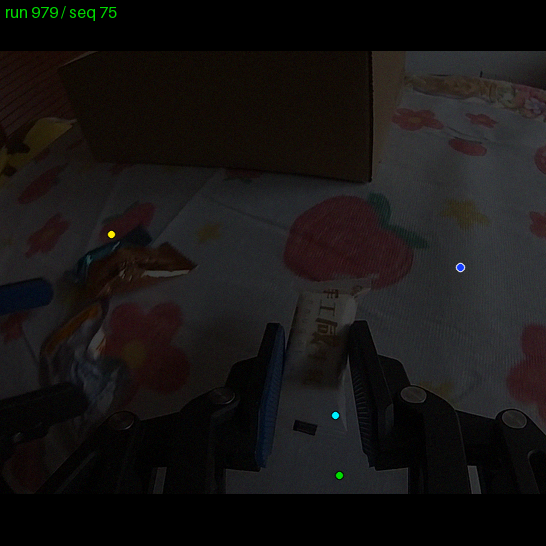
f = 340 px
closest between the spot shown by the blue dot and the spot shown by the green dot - The spot shown by the green dot.
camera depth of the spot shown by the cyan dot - 11.6 centimeters.
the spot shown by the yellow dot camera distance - 23.3 centimeters.
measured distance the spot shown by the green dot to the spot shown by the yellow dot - 21.9 centimeters.
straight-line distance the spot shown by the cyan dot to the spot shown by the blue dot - 10.5 centimeters.
